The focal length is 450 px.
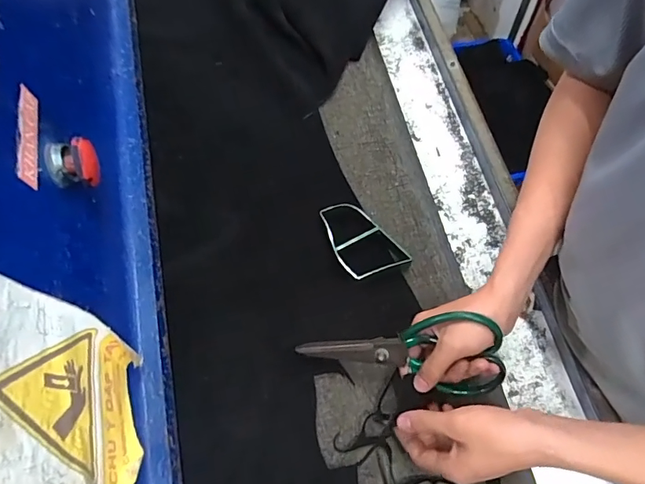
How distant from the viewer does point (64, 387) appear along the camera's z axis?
30.7 centimetres

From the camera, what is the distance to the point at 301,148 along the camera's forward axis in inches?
24.61

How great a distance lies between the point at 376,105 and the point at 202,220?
0.30 metres

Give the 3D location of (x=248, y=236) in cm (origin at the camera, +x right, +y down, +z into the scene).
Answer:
(-9.0, -0.6, 56.2)

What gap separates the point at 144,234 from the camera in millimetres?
475

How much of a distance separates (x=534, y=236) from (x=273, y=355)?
0.32 m

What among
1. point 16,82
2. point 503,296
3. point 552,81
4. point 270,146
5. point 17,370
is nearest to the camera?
point 17,370

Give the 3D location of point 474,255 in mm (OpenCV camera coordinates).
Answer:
(207, 19, 586)

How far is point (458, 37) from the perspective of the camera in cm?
188.2

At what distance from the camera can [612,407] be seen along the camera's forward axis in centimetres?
48.1

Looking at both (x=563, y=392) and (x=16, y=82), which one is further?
(x=563, y=392)

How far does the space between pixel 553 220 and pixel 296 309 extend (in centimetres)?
30.3

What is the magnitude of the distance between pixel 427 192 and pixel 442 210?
0.04 m

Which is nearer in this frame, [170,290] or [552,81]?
[170,290]

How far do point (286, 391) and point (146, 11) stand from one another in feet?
1.99

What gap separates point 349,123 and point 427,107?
0.448 ft

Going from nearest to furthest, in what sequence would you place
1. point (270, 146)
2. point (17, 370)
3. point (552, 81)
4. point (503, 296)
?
point (17, 370) < point (503, 296) < point (270, 146) < point (552, 81)

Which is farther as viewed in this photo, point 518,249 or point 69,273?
point 518,249

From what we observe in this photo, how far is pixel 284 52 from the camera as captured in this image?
67.8cm

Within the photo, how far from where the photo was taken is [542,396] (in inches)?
20.19

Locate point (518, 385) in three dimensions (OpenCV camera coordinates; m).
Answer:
(0.236, 0.173, 0.517)

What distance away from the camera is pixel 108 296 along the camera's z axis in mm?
405

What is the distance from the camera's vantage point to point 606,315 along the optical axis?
381mm
